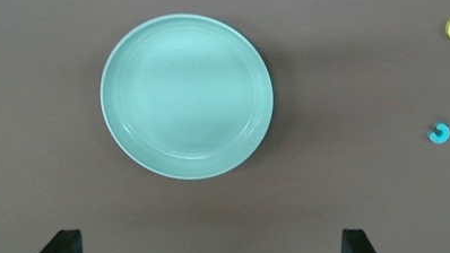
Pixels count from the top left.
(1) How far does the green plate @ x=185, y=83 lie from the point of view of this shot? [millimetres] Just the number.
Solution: 517
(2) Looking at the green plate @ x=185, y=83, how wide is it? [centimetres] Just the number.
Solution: 19.7
